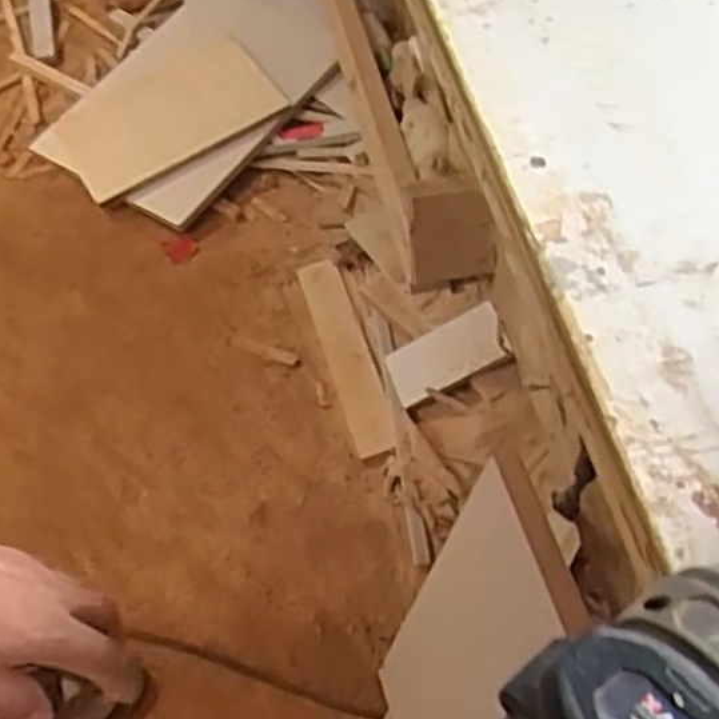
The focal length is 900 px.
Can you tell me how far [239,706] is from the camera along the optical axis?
3.382 ft

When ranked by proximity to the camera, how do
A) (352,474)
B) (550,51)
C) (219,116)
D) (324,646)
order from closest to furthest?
(550,51) → (324,646) → (352,474) → (219,116)

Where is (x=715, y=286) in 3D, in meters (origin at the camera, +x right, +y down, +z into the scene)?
(0.143, -0.029, 0.349)

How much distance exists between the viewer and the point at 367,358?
1.273m

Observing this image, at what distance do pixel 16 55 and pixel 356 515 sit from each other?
1.171 m

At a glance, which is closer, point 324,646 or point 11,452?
point 324,646

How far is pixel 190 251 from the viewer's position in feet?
4.751

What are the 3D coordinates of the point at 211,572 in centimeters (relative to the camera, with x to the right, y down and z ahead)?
(-18.1, 26.5, 114.2)

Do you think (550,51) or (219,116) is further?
(219,116)

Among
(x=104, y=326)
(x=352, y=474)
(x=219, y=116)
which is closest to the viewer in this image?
(x=352, y=474)

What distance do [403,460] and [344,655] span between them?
24.8 centimetres

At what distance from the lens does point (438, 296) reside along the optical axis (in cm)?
124.6

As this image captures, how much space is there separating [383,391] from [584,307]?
892 mm

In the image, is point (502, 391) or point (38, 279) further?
point (38, 279)

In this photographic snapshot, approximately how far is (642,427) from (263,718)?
2.716 ft

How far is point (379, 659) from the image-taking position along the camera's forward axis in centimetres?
104.4

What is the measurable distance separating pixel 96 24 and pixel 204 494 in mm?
1084

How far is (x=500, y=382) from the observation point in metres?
1.169

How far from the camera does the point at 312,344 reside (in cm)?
132.3

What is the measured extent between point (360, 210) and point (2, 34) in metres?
0.872

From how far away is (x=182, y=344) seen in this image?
4.478ft

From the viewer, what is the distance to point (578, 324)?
34.3 cm

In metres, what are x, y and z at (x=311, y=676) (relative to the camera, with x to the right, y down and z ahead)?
(-0.054, 0.369, 1.057)
